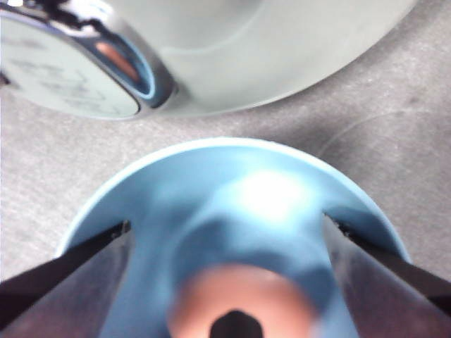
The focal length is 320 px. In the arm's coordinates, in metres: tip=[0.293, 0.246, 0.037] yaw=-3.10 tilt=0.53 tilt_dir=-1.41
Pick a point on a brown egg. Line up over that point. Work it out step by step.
Brown egg: at (239, 303)
Where the gripper would land: (232, 228)
Error right in the image ~ 0.005 m
Error up in the image ~ -0.027 m
Image right, in the arm's axes = (cos(yaw), sin(yaw)) = (cos(-3.10), sin(-3.10)) = (-0.999, -0.042)
Image up, in the arm's axes = (-sin(yaw), cos(yaw)) = (0.042, -0.999)
Move = error right * image right + error up * image up = 0.005 * (-0.999, -0.042) + (-0.027) * (0.042, -0.999) = (-0.006, 0.027) m
Target = tip + move = (0.293, 0.246) + (-0.006, 0.027) = (0.287, 0.273) m
Length of the move = sqrt((-0.006)**2 + 0.027**2) = 0.028 m
Already lined up (within 0.02 m)? 0.028 >= 0.02, so no
